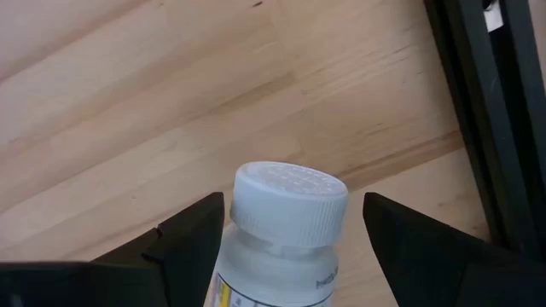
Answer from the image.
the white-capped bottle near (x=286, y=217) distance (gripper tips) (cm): 1.8
